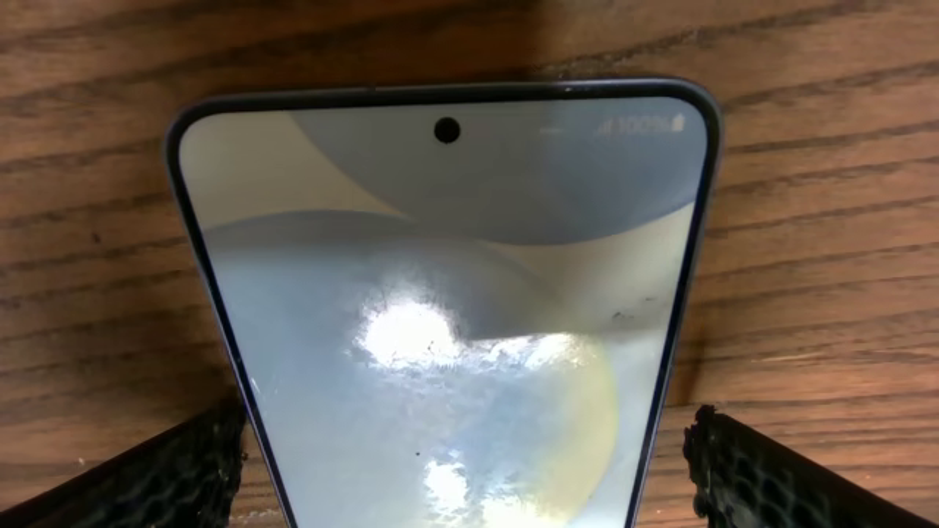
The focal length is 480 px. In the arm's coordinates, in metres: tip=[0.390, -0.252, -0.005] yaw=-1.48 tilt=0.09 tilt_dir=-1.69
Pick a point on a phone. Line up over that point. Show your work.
Phone: at (445, 229)
Where the gripper would land: (465, 433)
Offset right in the image ≈ -0.004 m
Offset up in the image ≈ 0.046 m
Image right, in the arm's axes = (cos(yaw), sin(yaw)) = (cos(-1.48), sin(-1.48)) = (0.091, -0.996)
Image up, in the arm's axes = (-sin(yaw), cos(yaw)) = (0.996, 0.091)
Move = offset right × image right + offset up × image up = -0.004 × (0.091, -0.996) + 0.046 × (0.996, 0.091) = (0.045, 0.008) m
New position = tip + move = (0.390, -0.252) + (0.045, 0.008) = (0.435, -0.244) m
Distance to move = √(0.045² + 0.008²) = 0.046 m
Lined up to begin with (within 0.02 m)? 0.046 ≥ 0.02, so no
